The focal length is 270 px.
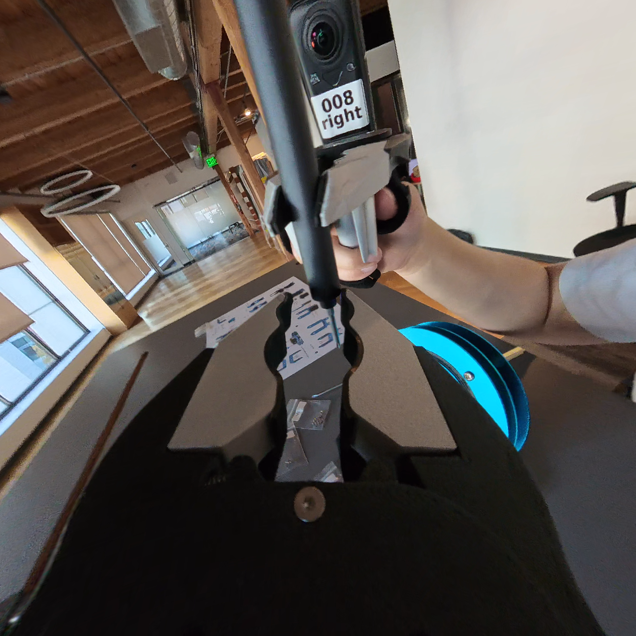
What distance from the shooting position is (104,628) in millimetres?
38

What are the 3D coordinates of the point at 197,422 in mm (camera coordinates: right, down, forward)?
(-31, 27, 69)

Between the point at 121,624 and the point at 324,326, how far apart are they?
45.4 cm

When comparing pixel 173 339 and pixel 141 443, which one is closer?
pixel 141 443

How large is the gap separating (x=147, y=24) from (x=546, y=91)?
115.71 inches

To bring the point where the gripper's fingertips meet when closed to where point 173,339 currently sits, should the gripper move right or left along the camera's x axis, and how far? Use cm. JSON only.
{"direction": "left", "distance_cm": 40.5}

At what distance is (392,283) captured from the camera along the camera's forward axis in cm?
301.3

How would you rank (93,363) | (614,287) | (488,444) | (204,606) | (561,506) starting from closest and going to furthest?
(204,606)
(488,444)
(561,506)
(614,287)
(93,363)

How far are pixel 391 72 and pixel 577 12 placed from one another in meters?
3.848

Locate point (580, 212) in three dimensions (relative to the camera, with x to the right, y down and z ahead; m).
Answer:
(1.870, -0.752, 1.903)

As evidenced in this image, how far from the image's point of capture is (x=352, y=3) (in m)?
0.158

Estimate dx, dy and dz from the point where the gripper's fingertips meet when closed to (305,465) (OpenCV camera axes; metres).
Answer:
(-0.013, 0.170, 0.129)

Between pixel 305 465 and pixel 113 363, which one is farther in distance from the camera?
pixel 113 363

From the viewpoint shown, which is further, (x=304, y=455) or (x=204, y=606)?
(x=304, y=455)

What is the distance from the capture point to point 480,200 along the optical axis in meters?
2.543

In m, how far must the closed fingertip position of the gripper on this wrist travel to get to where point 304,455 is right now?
0.215

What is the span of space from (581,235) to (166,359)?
2747 millimetres

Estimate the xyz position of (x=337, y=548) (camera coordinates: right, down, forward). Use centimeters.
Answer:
(0.3, 3.8, 4.5)

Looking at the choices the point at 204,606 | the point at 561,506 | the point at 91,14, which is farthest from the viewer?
the point at 91,14

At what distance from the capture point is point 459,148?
2.471 m

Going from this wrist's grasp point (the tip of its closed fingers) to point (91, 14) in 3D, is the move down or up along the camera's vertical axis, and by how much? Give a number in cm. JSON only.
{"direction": "up", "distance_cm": 285.1}

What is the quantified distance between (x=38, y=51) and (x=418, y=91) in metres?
3.578

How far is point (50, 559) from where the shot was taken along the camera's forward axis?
1.010ft

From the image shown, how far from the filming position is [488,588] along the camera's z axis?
40 millimetres

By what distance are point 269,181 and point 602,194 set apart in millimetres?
2121

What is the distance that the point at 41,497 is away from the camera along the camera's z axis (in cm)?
40.5

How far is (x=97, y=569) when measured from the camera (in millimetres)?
43
